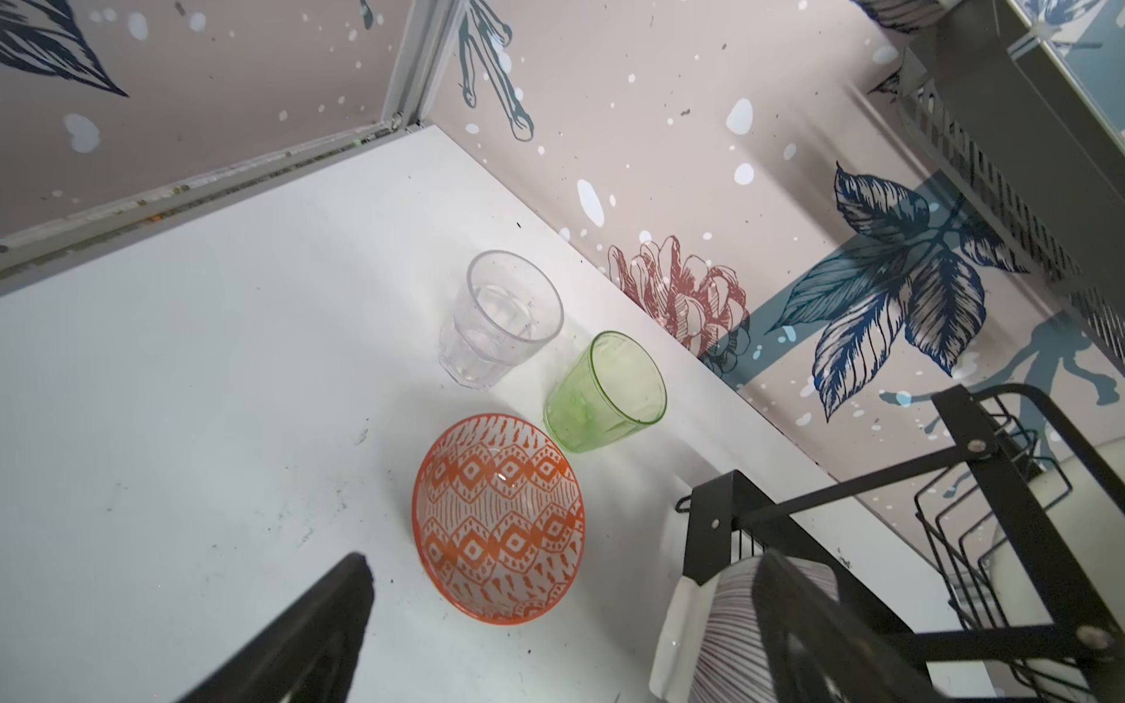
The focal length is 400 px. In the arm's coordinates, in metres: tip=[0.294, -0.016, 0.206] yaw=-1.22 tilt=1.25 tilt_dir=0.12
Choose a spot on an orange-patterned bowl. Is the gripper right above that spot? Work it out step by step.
Orange-patterned bowl: at (498, 514)
Spot straight below the gripper: (356, 651)
Gap right in the picture ≈ 0.072 m
Gap up in the picture ≈ 0.078 m
Picture right, in the arm's axes = (cos(yaw), sin(yaw)) = (cos(-1.22), sin(-1.22)) = (0.344, -0.939)
Picture up, in the arm's axes = (-sin(yaw), cos(yaw)) = (0.939, 0.344)
Move = gap right * picture right + gap up * picture up = 0.072 * (0.344, -0.939) + 0.078 * (0.939, 0.344) = (0.098, -0.041) m
New position = tip + move = (0.294, -0.016) + (0.098, -0.041) = (0.392, -0.057) m
Distance to move = sqrt(0.098^2 + (-0.041)^2) = 0.106 m
Lined up (within 0.02 m)? 0.106 >= 0.02, so no
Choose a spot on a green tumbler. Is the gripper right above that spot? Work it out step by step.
Green tumbler: at (607, 399)
Spot straight below the gripper: (356, 651)
Gap right in the picture ≈ 0.116 m
Gap up in the picture ≈ 0.143 m
Picture right, in the arm's axes = (cos(yaw), sin(yaw)) = (cos(-1.22), sin(-1.22)) = (0.344, -0.939)
Picture up, in the arm's axes = (-sin(yaw), cos(yaw)) = (0.939, 0.344)
Move = gap right * picture right + gap up * picture up = 0.116 * (0.344, -0.939) + 0.143 * (0.939, 0.344) = (0.174, -0.060) m
New position = tip + move = (0.294, -0.016) + (0.174, -0.060) = (0.468, -0.076) m
Distance to move = sqrt(0.174^2 + (-0.060)^2) = 0.184 m
Lined up (within 0.02 m)? 0.184 >= 0.02, so no
